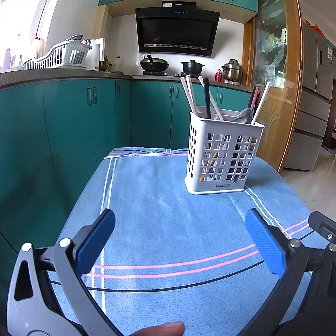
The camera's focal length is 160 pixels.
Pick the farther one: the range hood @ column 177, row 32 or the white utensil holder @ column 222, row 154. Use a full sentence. In terms of distance to the camera, between the range hood @ column 177, row 32 and the white utensil holder @ column 222, row 154 the larger belongs to the range hood.
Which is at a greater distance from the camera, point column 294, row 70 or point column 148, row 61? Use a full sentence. Comparing point column 148, row 61 and point column 294, row 70, the more distant object is point column 148, row 61.
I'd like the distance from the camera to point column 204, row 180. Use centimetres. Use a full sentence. Point column 204, row 180 is at a depth of 31.1cm.
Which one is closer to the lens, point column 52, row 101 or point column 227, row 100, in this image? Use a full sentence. Between point column 52, row 101 and point column 227, row 100, the one that comes first in depth is point column 52, row 101.
